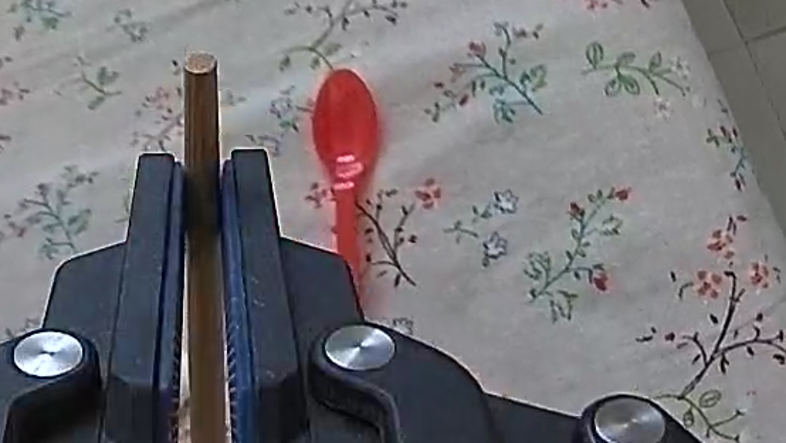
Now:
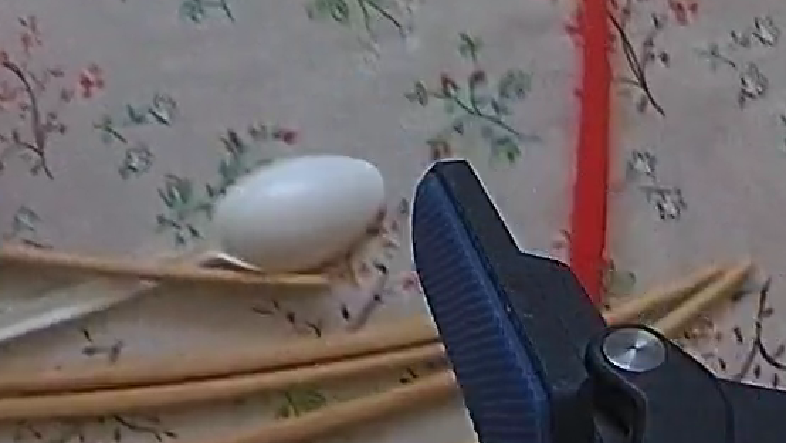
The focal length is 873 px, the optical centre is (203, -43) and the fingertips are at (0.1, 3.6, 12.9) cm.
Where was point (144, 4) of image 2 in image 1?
[13, 250]
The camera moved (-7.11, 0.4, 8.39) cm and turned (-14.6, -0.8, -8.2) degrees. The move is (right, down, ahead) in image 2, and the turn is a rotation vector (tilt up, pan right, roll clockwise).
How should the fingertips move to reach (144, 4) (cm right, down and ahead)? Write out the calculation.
Match in image 1: (13, 250)
Lens distortion: too large to triangulate
Estimated depth: about 31.6 cm
Right of the camera = (x - centre x) * depth / focal length = (144 - 203) * 31.6 / 873 = -2.1 cm
Down from the camera = (y - centre y) * depth / focal length = (4 - (-43)) * 31.6 / 873 = 1.7 cm
From the fingertips = (right, down, depth) - fingertips = (-2.1, 1.7, 31.6) - (0.1, 3.6, 12.9) = (-2.2, -1.9, 18.7) cm
Would the fingertips close on that exact spot? no
